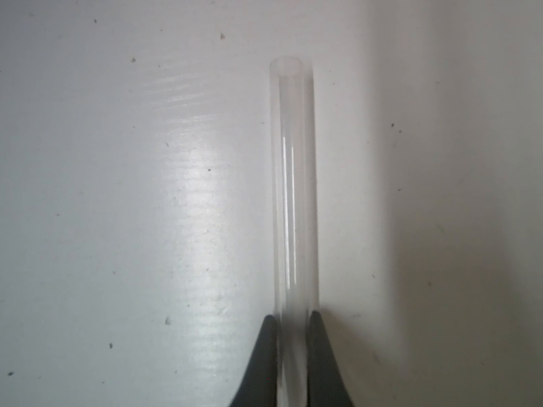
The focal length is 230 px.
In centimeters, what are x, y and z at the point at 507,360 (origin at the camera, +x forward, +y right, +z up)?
(9.0, 9.8, -6.1)

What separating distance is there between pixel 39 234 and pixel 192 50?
0.340 feet

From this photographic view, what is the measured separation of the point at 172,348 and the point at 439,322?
0.114 meters

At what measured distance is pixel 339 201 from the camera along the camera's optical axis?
0.322 feet

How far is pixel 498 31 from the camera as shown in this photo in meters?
0.094

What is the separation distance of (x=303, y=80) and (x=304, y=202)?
51 mm

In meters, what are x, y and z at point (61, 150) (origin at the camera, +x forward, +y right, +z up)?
(0.110, -0.096, 0.023)

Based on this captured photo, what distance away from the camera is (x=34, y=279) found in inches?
4.28

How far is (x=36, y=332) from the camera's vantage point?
10.8cm

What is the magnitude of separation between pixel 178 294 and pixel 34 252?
6.8cm

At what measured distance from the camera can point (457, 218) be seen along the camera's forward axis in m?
0.093

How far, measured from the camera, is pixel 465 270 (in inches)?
3.64

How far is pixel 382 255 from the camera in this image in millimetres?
96

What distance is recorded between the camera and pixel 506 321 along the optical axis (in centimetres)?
9.0

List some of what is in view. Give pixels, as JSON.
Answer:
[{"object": "clear test tube", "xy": [293, 182]}]
